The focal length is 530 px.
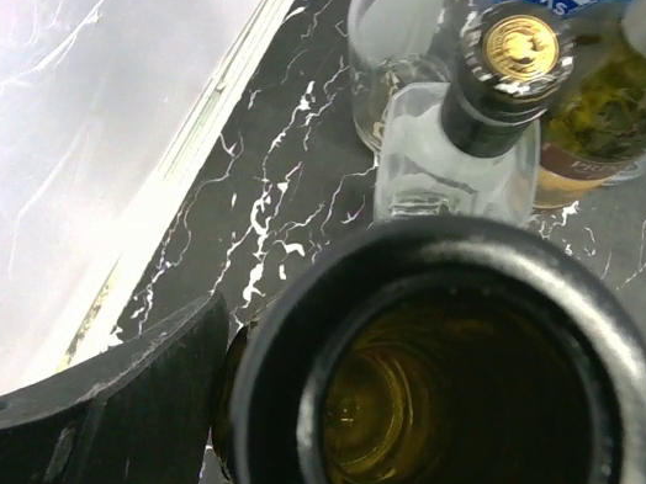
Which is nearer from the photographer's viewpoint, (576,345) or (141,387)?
(576,345)

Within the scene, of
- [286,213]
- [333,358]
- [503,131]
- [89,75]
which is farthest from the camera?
[286,213]

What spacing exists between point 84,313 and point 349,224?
21.1cm

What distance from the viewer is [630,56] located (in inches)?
7.71

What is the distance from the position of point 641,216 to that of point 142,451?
41.7 cm

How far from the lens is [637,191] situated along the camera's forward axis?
1.315 ft

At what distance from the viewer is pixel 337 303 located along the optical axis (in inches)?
2.46

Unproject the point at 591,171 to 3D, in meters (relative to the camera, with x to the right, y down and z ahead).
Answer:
(0.130, -0.034, 0.248)

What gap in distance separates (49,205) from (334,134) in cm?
20.8

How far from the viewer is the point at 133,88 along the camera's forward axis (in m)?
0.381

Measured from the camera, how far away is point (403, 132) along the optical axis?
0.215 meters

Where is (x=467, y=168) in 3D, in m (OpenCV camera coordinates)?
(0.053, -0.027, 0.190)

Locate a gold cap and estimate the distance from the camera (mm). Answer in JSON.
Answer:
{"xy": [519, 48], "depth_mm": 133}

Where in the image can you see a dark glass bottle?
(445, 376)

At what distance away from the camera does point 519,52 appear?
0.438 feet

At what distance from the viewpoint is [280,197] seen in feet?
1.381

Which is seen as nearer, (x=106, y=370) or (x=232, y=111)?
(x=106, y=370)

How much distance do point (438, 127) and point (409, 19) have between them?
144 millimetres

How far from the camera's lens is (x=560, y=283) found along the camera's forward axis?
0.205 feet
